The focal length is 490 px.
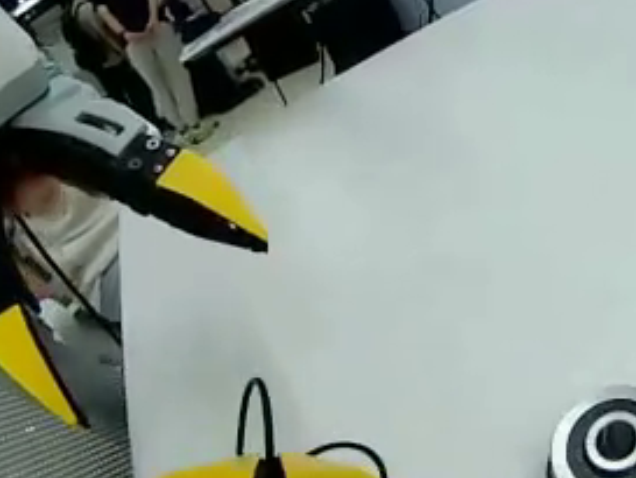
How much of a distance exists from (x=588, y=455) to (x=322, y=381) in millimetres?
123

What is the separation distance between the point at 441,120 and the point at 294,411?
25.1 cm

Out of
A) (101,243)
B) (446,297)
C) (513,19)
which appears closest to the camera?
(446,297)

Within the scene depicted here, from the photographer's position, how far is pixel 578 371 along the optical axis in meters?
0.16

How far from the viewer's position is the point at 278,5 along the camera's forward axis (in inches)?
23.77

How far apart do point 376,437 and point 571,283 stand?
0.10 metres

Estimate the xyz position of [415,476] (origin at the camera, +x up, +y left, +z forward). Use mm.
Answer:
(-82, -36, 156)

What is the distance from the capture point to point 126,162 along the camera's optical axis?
17.7cm

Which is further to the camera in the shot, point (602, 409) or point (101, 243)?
point (101, 243)

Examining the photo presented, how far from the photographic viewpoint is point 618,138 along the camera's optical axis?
24.6 cm

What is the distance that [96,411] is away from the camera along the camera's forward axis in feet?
0.83

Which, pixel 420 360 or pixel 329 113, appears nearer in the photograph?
pixel 420 360

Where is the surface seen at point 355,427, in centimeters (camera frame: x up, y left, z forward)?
(-7.4, -1.6, 18.4)

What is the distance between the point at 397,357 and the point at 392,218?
10.6 centimetres

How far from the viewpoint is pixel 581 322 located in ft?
0.57

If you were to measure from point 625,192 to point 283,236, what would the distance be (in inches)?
8.43

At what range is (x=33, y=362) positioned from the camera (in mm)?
134

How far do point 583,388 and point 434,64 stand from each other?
39.1 cm

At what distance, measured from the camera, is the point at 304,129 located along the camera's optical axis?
1.568ft

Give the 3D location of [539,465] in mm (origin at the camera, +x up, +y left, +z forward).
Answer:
(-73, -74, 138)

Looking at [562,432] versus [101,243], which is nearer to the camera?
[562,432]

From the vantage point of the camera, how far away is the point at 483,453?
0.497 feet

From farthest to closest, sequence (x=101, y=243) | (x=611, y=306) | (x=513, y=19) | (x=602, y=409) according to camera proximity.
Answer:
(x=101, y=243) → (x=513, y=19) → (x=611, y=306) → (x=602, y=409)
